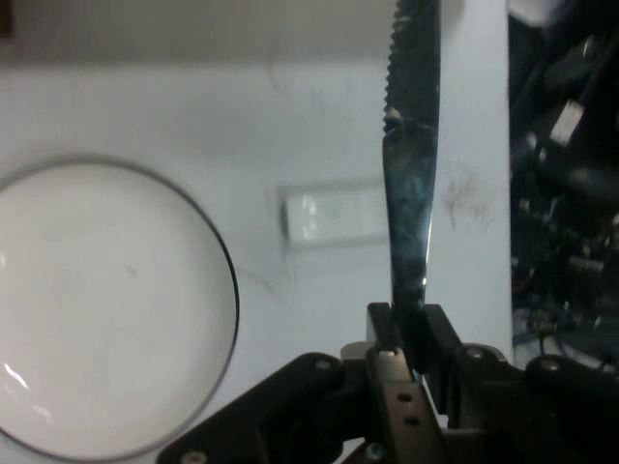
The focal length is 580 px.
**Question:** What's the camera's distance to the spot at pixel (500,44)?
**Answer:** 37.7 centimetres

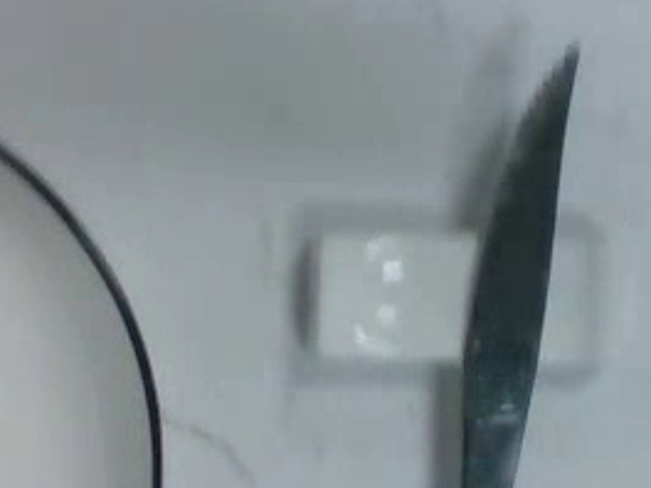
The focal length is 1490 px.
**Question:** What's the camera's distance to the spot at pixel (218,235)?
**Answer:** 35.4 centimetres

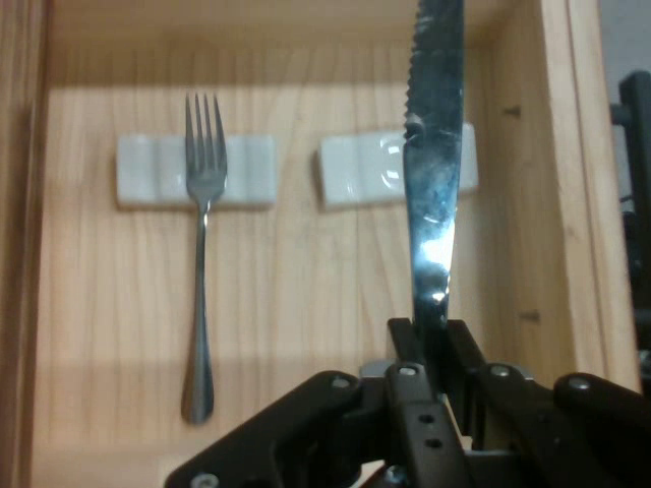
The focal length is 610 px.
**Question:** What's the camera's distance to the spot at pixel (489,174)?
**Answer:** 43.4 centimetres

